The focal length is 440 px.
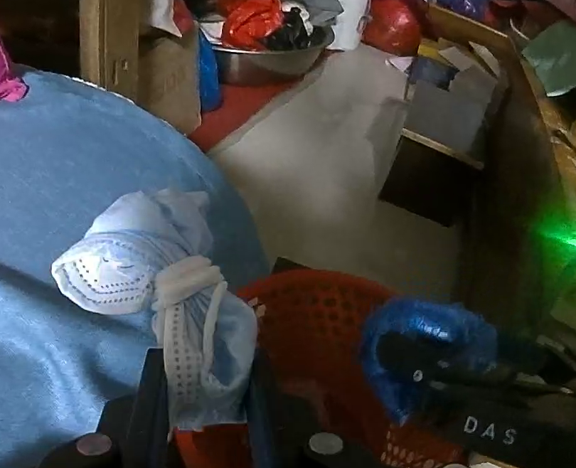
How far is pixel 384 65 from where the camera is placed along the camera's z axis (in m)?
1.773

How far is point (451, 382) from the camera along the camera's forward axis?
0.532ft

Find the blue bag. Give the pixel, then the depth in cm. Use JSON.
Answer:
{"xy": [424, 331], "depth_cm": 21.1}

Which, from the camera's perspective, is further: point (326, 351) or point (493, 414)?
point (326, 351)

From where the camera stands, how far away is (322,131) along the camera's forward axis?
126.6cm

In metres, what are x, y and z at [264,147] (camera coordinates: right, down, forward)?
(-0.060, -0.231, 1.154)

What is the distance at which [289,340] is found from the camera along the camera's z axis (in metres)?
0.402

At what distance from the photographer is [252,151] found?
1129 millimetres

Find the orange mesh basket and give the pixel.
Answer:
[317,317]

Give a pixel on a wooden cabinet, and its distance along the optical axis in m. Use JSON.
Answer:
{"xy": [559, 203], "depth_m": 0.398}

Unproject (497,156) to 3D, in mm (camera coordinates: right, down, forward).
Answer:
(442, -161, 827)

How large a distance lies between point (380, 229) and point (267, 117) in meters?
0.499

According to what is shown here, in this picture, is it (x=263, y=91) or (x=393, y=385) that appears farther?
(x=263, y=91)

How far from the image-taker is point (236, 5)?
3.777ft

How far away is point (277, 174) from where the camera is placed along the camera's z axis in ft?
3.537

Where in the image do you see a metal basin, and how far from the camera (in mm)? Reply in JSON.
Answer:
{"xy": [274, 57], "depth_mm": 1280}

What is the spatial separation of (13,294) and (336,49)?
180.2cm

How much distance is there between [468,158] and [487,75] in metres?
0.940

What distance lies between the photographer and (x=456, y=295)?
0.826 meters

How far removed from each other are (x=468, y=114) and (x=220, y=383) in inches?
45.43

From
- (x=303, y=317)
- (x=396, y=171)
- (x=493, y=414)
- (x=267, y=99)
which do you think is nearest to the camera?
(x=493, y=414)
